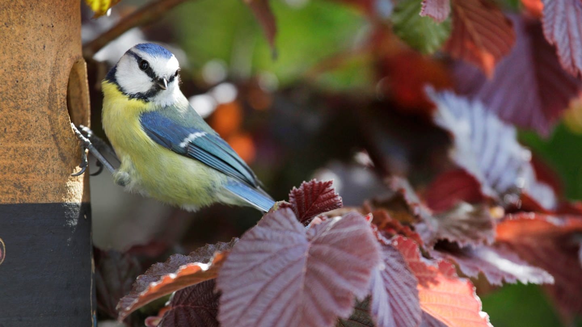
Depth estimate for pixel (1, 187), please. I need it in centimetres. It's 38.3 centimetres away.
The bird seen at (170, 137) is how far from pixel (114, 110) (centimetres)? Best guess: 3.1 centimetres.
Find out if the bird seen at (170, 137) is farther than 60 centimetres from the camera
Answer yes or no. No.
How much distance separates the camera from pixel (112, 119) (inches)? Somewhere near 18.1 inches.
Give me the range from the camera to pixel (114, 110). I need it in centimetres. Maybe 46.1 centimetres.
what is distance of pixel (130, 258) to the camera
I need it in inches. Estimated at 16.7 inches.
